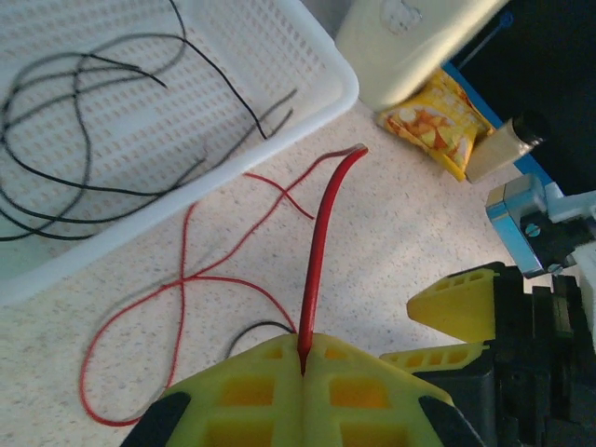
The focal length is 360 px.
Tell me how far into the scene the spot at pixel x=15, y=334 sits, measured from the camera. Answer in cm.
around 27.8 cm
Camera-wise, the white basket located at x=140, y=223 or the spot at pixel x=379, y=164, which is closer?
the white basket located at x=140, y=223
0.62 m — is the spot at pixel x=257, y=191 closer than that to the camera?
yes
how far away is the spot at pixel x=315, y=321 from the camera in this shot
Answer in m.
around 0.357 m
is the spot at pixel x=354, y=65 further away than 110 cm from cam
no
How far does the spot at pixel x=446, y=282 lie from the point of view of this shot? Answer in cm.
around 25.2 cm
